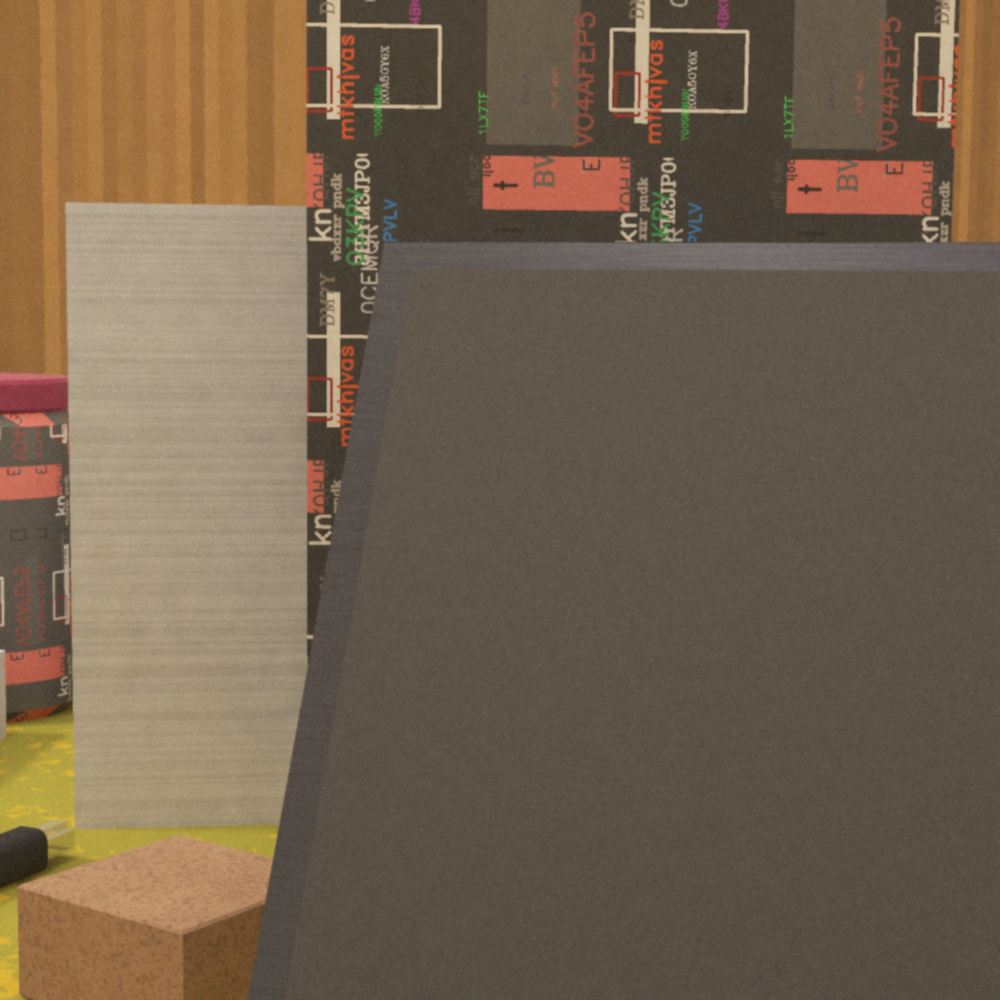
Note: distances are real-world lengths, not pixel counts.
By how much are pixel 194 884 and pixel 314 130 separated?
0.750 ft

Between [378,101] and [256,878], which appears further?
[378,101]

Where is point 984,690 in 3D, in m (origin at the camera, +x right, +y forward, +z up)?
(0.106, 0.407, -0.042)

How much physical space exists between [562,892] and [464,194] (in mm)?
245

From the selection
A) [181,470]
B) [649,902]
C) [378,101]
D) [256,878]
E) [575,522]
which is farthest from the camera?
[181,470]

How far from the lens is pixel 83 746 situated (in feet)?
2.16

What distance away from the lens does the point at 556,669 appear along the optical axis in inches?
16.97

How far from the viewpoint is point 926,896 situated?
15.45 inches

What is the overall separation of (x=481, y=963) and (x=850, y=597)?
0.381 feet

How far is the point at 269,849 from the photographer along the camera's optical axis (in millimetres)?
639

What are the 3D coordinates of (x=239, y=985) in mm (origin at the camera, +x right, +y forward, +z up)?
(-67, 482, -126)

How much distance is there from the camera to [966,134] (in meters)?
5.04

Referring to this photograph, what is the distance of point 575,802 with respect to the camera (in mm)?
418

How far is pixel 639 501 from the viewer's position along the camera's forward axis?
0.44 m

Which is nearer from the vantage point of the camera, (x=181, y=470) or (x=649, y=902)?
(x=649, y=902)

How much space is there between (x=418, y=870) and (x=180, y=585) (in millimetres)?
260

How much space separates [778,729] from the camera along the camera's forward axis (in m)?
0.41

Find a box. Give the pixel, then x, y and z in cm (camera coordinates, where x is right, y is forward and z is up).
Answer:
(145,925), at (-9.0, 47.1, -10.8)
